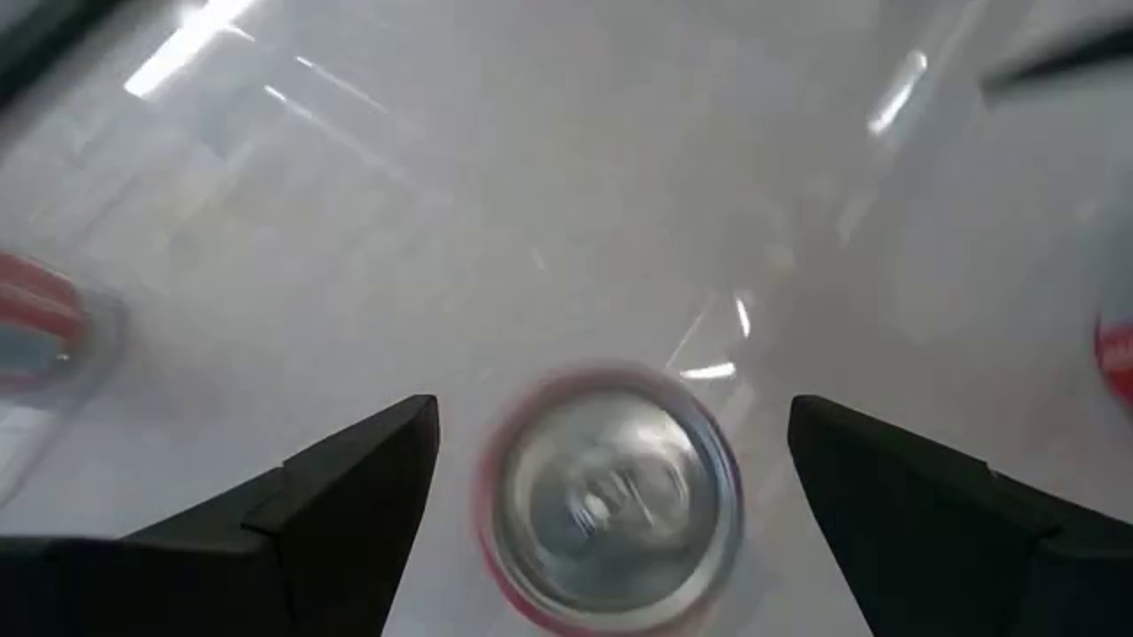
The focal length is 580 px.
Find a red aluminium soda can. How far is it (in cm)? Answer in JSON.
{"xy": [41, 301], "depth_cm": 24.0}
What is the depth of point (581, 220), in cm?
27.1
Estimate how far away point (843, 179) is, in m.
0.272
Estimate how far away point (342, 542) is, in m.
0.071
